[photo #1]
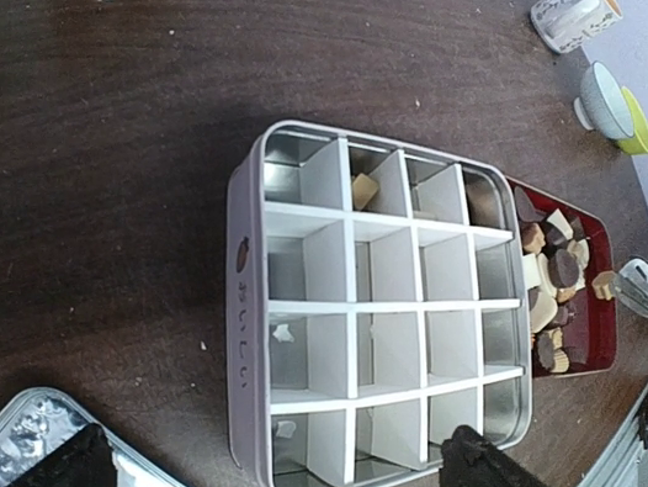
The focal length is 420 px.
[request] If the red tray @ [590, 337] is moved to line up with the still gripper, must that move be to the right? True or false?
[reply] False.
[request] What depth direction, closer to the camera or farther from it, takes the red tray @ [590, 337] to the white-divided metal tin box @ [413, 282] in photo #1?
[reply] closer
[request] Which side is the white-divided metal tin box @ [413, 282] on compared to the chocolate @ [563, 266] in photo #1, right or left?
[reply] left
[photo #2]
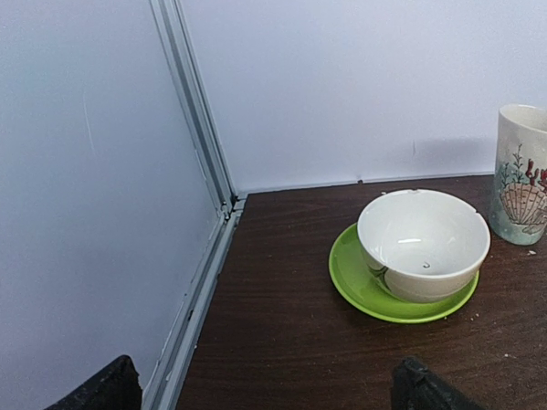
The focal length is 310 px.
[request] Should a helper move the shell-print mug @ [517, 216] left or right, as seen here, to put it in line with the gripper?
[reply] left
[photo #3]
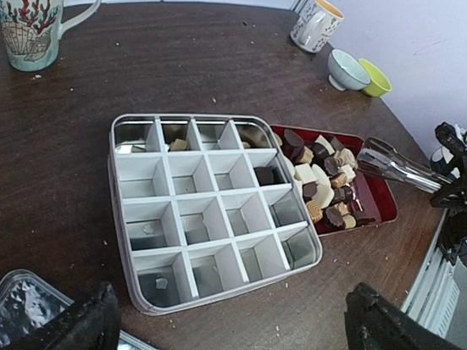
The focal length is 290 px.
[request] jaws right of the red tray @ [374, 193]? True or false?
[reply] False.
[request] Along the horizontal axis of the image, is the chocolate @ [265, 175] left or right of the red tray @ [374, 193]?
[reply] left
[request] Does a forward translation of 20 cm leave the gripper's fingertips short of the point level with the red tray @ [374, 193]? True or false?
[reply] True.
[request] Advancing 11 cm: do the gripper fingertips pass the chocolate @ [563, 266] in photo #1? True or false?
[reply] False.
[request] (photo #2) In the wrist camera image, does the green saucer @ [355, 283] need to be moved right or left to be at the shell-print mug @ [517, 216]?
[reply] right
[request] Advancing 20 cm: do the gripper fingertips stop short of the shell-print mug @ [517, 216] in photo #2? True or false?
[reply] False.
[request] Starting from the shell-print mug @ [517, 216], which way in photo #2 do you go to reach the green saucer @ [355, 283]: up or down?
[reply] down
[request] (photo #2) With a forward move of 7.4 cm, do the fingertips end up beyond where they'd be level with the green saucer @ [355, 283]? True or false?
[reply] False.
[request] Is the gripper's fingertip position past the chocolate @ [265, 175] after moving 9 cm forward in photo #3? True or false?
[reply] False.
